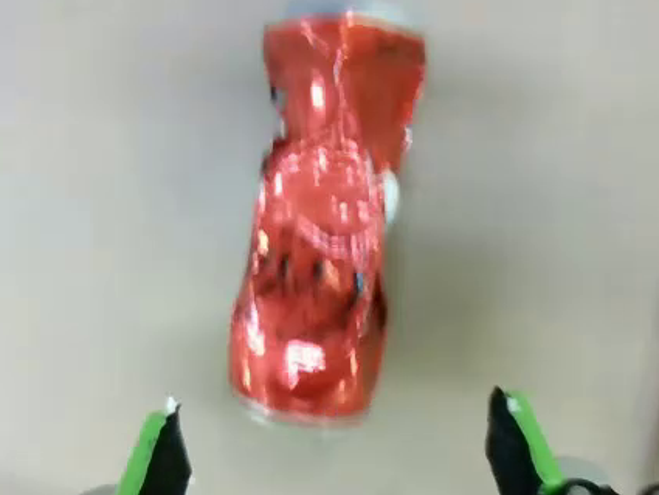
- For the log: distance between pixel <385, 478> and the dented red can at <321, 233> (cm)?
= 11.7
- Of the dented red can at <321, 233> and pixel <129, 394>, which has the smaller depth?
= dented red can at <321, 233>
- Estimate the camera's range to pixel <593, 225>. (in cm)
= 20.3
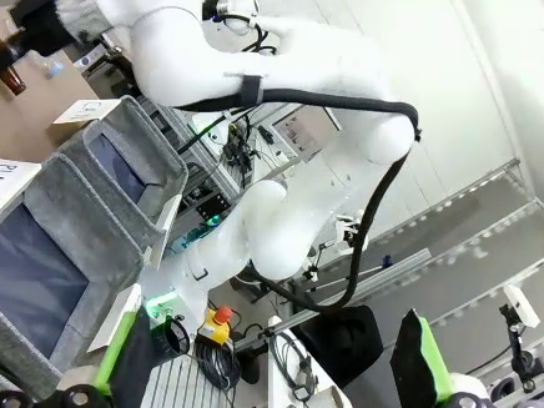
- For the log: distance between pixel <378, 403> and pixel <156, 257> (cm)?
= 266.4
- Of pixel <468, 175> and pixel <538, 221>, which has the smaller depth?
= pixel <538, 221>
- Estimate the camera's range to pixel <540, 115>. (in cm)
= 278.0
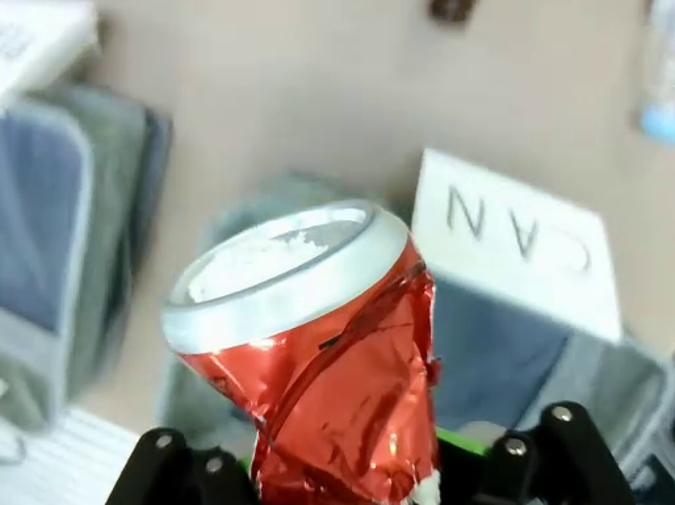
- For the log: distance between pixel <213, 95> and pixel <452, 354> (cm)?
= 24.1
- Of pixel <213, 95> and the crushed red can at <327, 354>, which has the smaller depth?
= crushed red can at <327, 354>
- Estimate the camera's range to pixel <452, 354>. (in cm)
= 33.0
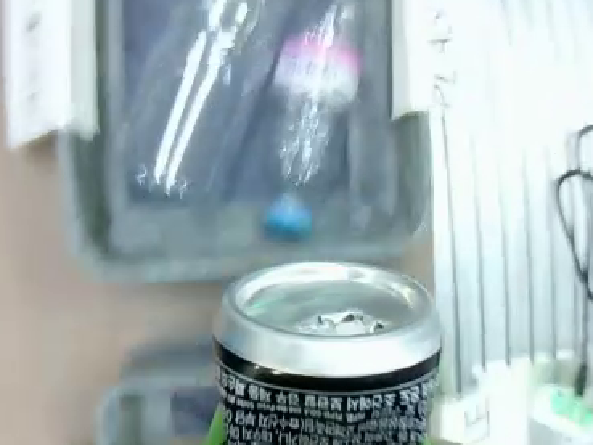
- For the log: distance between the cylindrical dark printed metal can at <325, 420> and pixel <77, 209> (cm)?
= 26.2
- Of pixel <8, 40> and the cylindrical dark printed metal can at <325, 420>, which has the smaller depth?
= cylindrical dark printed metal can at <325, 420>
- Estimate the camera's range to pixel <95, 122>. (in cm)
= 36.3
